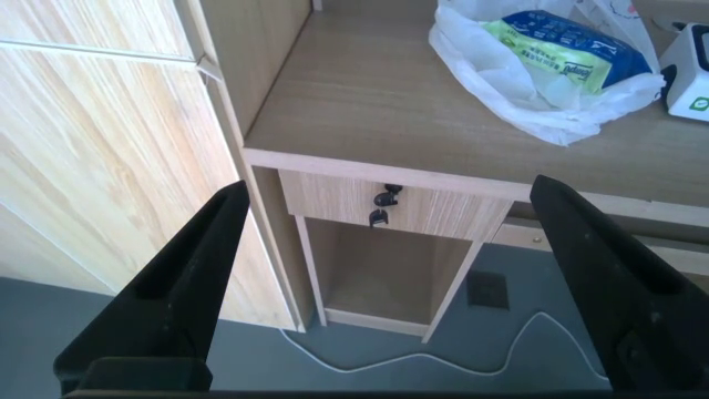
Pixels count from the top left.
| the spot at pixel column 397, row 288/the spot at pixel column 615, row 142 farther from lens | the spot at pixel column 397, row 288 |
| viewer distance to the spot at pixel column 690, row 125 | 46 centimetres |
| distance camera to the spot at pixel column 367, row 52 | 52 centimetres |
| the spot at pixel column 140, row 141 z distance from camera | 41 centimetres |
| distance from camera to the spot at pixel column 655, row 123 | 46 centimetres |
| 3D dist the spot at pixel column 140, row 141 to the spot at pixel column 615, row 142 | 56 centimetres |
| depth to the spot at pixel column 572, row 29 | 45 centimetres |
